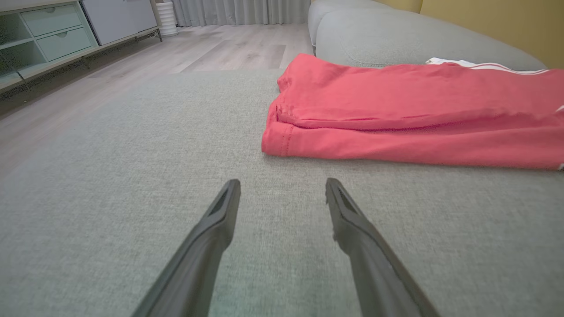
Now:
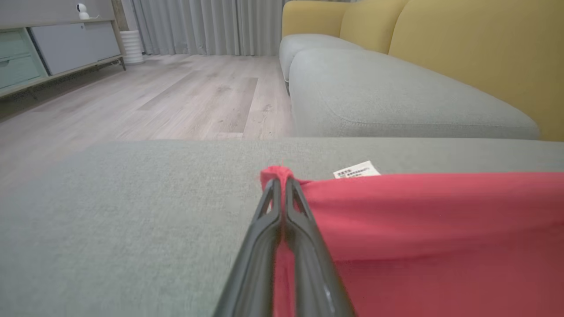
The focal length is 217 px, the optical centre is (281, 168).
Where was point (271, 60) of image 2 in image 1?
[300, 28]
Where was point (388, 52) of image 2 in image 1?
[420, 11]
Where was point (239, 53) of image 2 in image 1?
[267, 22]
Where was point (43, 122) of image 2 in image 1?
[99, 85]
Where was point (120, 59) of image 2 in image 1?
[156, 31]
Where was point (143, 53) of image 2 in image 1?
[177, 25]
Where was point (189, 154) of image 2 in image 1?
[235, 72]
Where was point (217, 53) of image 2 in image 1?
[245, 22]
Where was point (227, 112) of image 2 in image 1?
hidden
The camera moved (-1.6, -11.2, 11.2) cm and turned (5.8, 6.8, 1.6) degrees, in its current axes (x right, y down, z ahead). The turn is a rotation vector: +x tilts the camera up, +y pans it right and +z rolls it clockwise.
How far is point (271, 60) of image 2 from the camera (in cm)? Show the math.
In image 1: (300, 28)
Lens distortion: small
With the camera's turn undone = (300, 28) rotated by (-5.8, -6.8, -1.6) degrees = (270, 57)
Shift in y = 57 − 60 = -3 px, too small to triangulate
Depth by eye ≈ 282.7 cm
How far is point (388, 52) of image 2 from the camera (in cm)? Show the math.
In image 1: (420, 11)
Lens distortion: too large to triangulate
Depth by eye ≈ 135.2 cm
